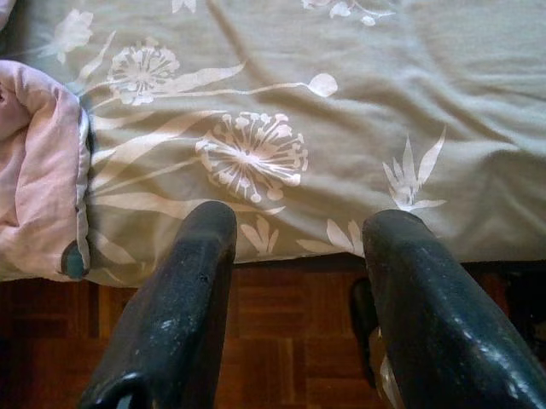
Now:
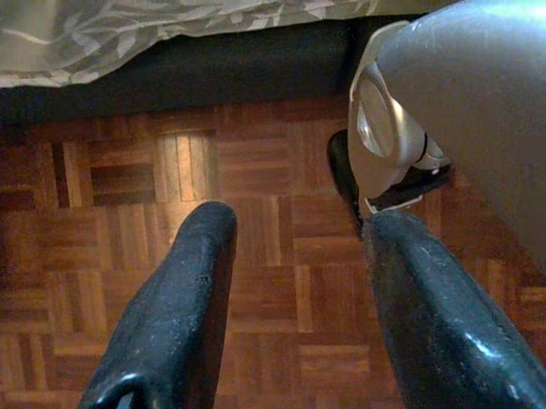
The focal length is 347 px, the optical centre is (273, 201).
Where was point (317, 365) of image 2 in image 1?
out of view
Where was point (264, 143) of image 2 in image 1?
[281, 290]
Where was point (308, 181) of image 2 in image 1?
[320, 326]
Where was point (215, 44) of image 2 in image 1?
hidden
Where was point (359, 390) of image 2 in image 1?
out of view
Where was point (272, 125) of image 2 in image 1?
[289, 274]
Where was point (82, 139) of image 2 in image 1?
hidden
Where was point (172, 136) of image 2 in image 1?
hidden
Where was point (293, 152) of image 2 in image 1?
[307, 299]
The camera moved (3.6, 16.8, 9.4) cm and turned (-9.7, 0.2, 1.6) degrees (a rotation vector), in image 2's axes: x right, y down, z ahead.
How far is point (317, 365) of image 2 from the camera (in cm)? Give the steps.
Match in image 1: out of view, so can't triangulate
Depth by eye ≈ 67.5 cm
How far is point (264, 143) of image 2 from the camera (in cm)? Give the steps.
Match in image 1: (281, 290)
Lens distortion: small
Corrected for the turn = (281, 290) rotated by (9.7, -0.2, -1.6) degrees = (281, 229)
Disparity in y = 229 - 143 = 86 px
Pixels from centre = 229 - 201 = 28 px
Depth = (focal length · move down - pixels from centre · move ahead) / disparity = (347 · 16.8 - 28 · 9.4) / 86 = (5829.6 - 263.2) / 86 = 5566.4 / 86 = 64.7 cm
